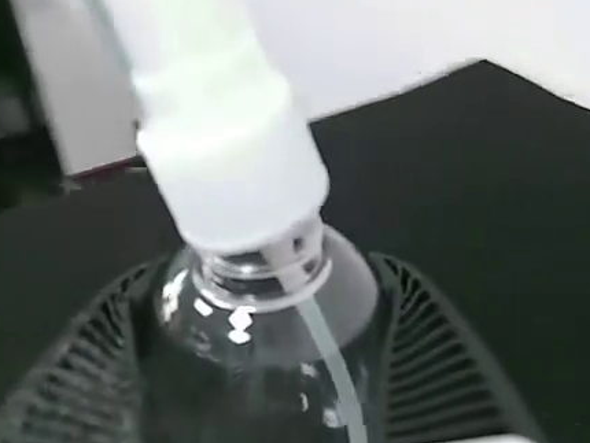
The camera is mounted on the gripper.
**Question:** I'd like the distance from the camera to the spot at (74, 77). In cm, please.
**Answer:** 152.2 cm

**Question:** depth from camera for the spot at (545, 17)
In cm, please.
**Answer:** 46.9 cm

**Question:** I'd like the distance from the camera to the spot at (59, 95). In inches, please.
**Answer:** 60.2 in

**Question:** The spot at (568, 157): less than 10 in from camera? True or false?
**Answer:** false

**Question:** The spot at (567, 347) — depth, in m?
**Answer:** 0.273 m

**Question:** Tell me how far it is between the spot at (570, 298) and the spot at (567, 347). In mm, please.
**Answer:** 29 mm

